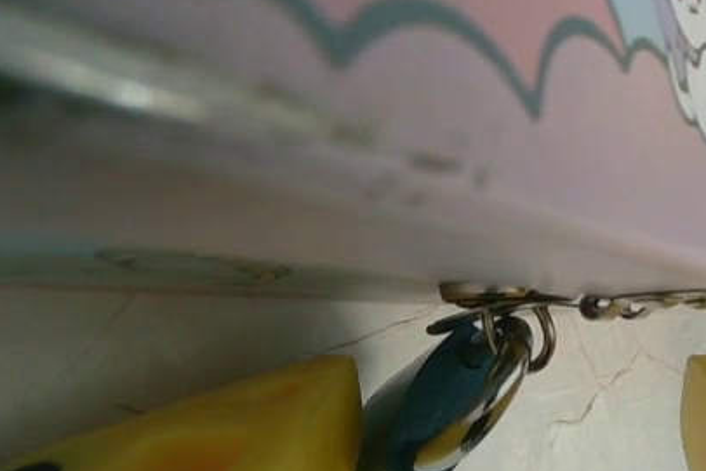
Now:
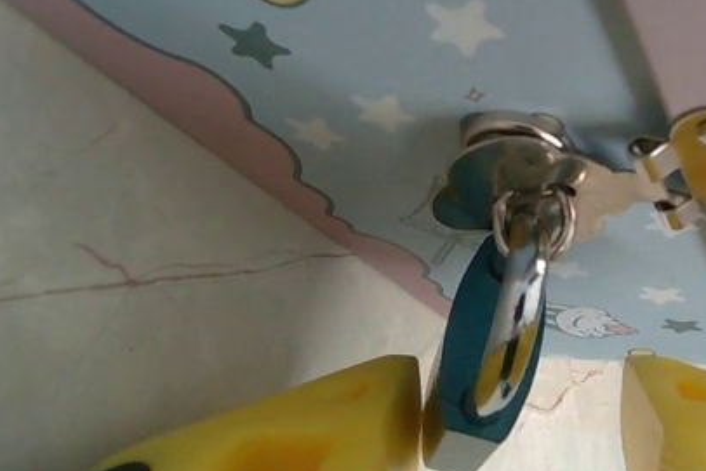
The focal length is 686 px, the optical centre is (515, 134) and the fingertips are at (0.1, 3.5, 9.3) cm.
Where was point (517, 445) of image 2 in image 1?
[549, 463]
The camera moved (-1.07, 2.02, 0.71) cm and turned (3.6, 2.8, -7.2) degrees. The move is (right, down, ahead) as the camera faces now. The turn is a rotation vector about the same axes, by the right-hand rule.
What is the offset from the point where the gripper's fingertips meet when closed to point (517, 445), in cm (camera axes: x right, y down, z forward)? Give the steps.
Same point in image 1: (549, 463)
Lens distortion: small
Without the rotation = (549, 463) rotated by (-3.6, -2.8, 7.2) degrees = (470, 517)
Disparity in y = 517 − 445 = 72 px
Pixels from centre = 517 − 134 = 383 px
Depth = (focal length × move down − pixels from centre × move ahead) / disparity = (686 × 2.02 − 383 × 0.71) / 72 = (1385.72 − 271.93) / 72 = 1113.79 / 72 = 15.5 cm
Right of the camera = (x − centre x) × depth / focal length = (517 − 515) × 15.5 / 686 = 0.0 cm
Down from the camera = (y − centre y) × depth / focal length = (445 − 134) × 15.5 / 686 = 7.0 cm
Offset = (right, down, depth) − fingertips = (0.0, 7.0, 15.5) − (0.1, 3.5, 9.3) = (-0.1, 3.5, 6.2) cm
Between the fingers? no
